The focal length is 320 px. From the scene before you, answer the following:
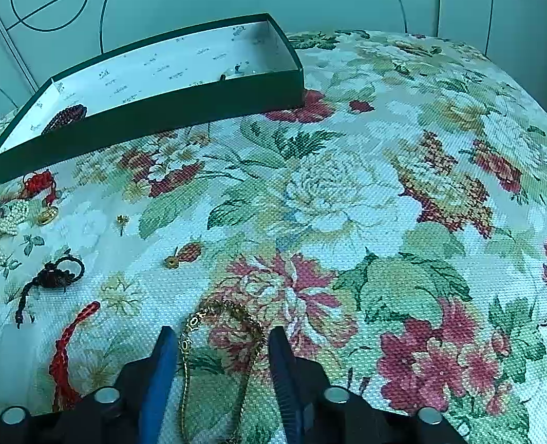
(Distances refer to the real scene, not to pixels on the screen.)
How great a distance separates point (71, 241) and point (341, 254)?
0.572 ft

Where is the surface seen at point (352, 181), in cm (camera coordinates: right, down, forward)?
(4.9, -2.5, 19.3)

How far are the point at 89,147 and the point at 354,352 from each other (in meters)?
0.266

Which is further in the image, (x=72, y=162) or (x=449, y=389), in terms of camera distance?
(x=72, y=162)

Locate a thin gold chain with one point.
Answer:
(218,378)

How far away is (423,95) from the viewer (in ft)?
0.860

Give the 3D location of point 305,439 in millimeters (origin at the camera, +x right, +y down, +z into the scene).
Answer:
(10, 50, 62)

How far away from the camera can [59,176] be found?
237mm

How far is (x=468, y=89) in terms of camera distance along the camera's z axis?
273mm

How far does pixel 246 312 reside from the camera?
0.144 m

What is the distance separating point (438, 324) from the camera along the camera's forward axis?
0.434 feet

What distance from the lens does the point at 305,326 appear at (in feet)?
0.454

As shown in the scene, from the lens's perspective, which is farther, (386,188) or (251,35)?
(251,35)

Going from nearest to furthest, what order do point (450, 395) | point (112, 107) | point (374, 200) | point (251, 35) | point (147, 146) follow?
point (450, 395)
point (374, 200)
point (147, 146)
point (112, 107)
point (251, 35)

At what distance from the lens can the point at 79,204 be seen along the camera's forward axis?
0.207 m

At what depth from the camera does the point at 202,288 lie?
0.155 meters

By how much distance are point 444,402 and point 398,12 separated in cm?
52.6

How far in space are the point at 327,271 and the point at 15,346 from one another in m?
0.193
